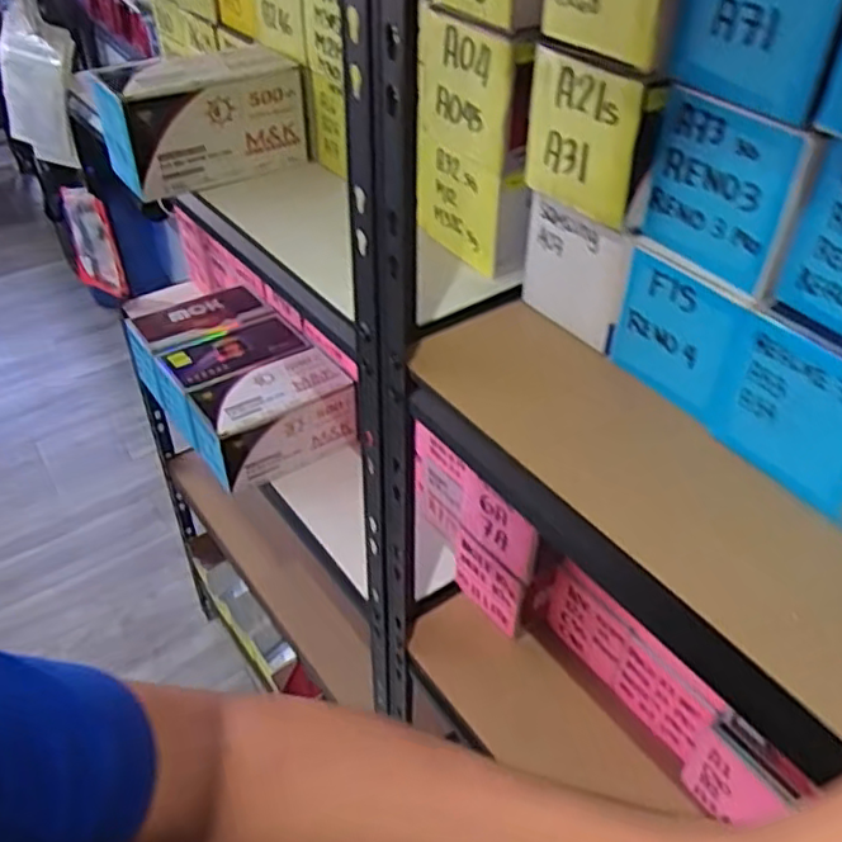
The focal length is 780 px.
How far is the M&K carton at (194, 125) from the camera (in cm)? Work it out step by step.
Endpoints: (103, 141), (302, 88)
Actual size ~ 19.8 cm
Size in pixels = sqrt((302 - 103)**2 + (141 - 88)**2) = 206 px
Depth = focal length * actual size / size in pixels = 780 * 19.8 / 206 = 75.0 cm
